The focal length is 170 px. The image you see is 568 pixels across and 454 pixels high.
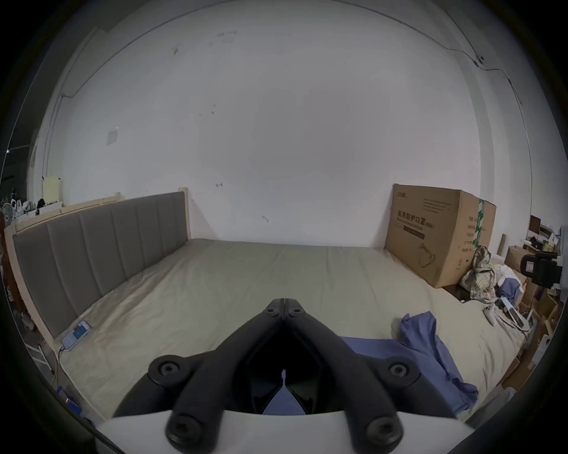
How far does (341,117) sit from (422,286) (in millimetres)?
1123

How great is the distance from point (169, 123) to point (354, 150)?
142.6 cm

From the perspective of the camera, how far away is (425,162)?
3.163ft

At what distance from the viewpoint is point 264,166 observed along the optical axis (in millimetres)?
1045

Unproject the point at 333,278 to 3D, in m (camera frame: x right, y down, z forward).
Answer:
(0.223, 0.232, 0.717)

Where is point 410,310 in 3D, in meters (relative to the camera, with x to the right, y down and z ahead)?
(0.479, 0.314, 0.469)

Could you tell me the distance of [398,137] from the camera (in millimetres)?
938

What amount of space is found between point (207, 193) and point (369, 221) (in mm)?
1174

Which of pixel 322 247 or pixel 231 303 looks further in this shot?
pixel 322 247

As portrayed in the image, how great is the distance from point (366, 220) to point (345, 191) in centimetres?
26.4

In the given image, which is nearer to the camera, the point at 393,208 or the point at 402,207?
the point at 402,207

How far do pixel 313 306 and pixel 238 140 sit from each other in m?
1.06

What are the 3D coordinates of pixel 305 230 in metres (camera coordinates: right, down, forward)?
(0.143, 0.019, 1.144)

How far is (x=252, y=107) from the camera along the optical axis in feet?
3.08

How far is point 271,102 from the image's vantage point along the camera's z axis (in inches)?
36.46

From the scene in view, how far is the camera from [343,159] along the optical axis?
1.01m

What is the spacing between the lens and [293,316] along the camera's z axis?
0.281 ft

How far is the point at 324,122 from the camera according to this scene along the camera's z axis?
953mm

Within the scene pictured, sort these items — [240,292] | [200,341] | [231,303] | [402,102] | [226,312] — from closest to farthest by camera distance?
[200,341], [226,312], [231,303], [240,292], [402,102]

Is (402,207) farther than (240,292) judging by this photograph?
Yes

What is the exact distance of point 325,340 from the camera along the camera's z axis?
0.209 feet

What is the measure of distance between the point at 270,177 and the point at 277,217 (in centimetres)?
26.7

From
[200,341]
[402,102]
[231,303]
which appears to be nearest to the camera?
[200,341]
